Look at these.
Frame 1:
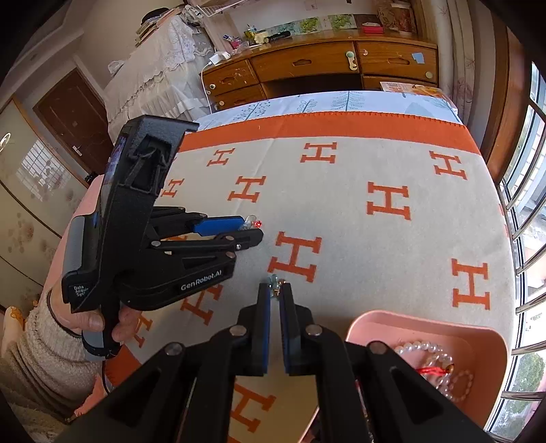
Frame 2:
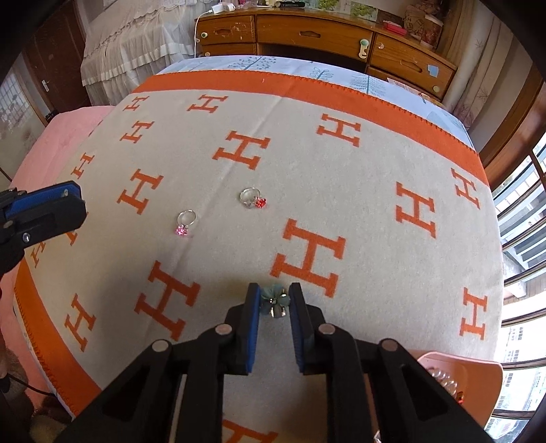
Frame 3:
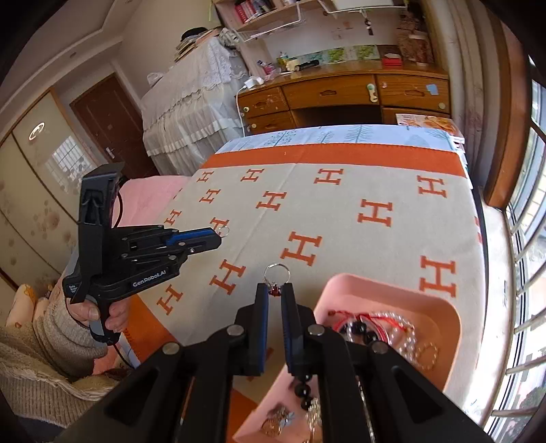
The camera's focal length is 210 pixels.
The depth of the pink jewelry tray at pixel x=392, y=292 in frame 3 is 15.4 cm.
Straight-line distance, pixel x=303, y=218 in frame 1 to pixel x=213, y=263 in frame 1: 11.3 cm.
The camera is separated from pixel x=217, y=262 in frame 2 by 14.3 cm.
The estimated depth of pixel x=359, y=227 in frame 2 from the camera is 15.1 cm.
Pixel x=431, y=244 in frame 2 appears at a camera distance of 14.3 cm.
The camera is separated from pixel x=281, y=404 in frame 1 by 12.8 cm.
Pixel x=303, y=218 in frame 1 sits 21.3 cm from the camera.
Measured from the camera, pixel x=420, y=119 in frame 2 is 21.7 cm away.
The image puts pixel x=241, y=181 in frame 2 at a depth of 17.0 cm.
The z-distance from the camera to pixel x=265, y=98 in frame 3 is 100.2 cm.
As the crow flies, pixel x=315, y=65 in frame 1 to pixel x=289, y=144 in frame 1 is 72.1 cm.
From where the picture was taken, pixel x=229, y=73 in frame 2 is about 26.7 cm away.
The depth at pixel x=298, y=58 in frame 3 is 108.6 cm.
